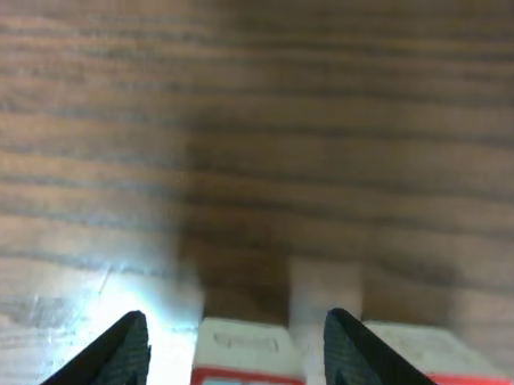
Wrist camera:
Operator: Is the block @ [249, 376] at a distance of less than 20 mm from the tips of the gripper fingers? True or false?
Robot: true
